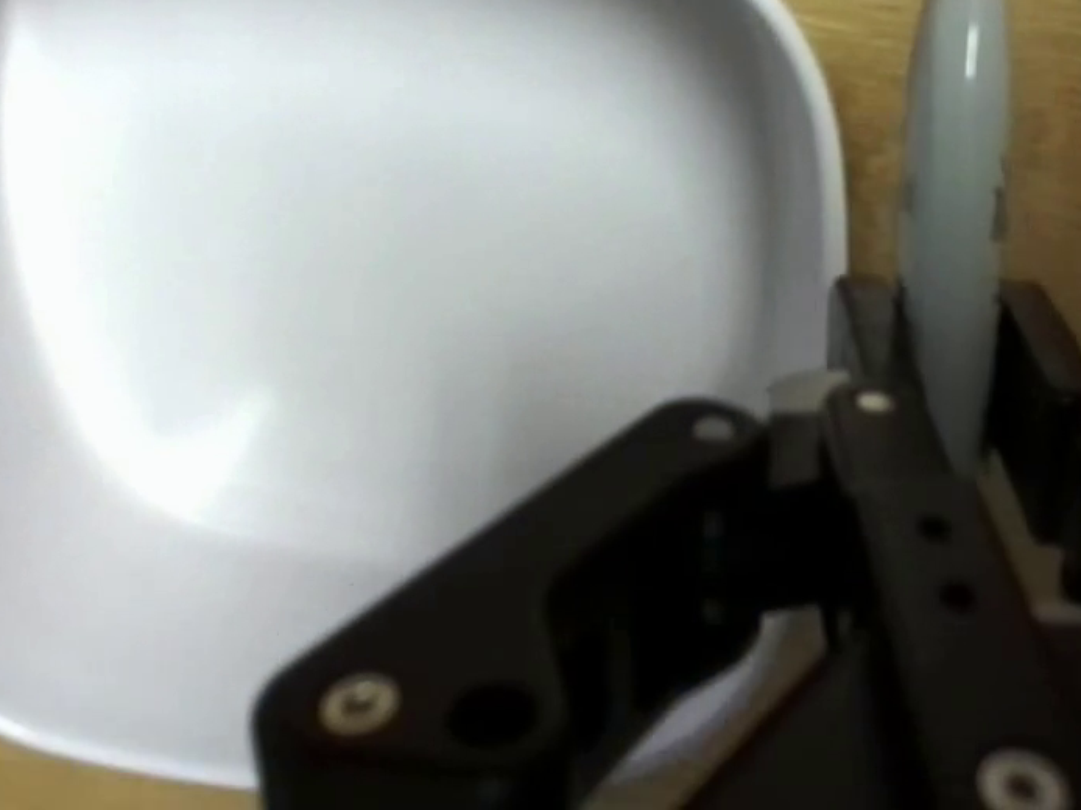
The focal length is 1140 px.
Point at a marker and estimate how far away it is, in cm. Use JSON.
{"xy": [957, 134], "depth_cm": 15.0}
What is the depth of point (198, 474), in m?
0.263
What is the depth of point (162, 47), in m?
0.231
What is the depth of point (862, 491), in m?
0.104
